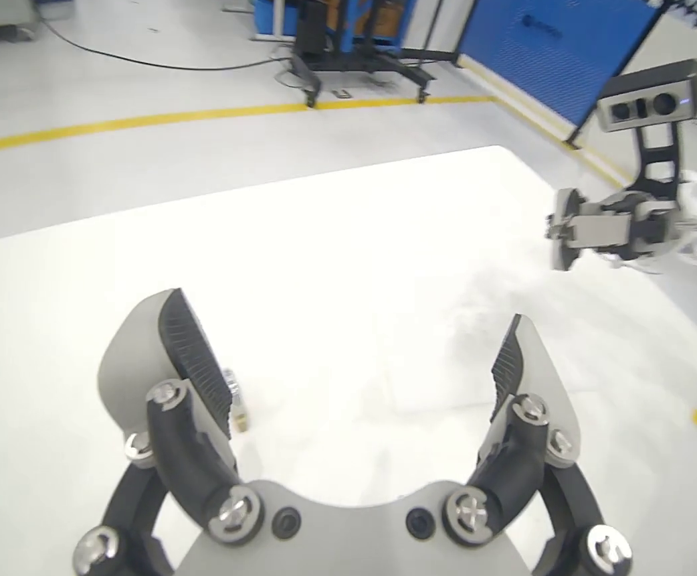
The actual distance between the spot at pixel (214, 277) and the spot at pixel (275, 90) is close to 87.0 inches.
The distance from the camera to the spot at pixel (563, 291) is 18.7 inches.
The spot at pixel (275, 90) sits 83.8 inches from the camera.
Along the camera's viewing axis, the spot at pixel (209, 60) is 86.9 inches out.
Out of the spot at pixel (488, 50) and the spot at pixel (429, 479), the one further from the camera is the spot at pixel (488, 50).
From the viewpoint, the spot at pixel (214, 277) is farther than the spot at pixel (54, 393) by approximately 3.9 inches.
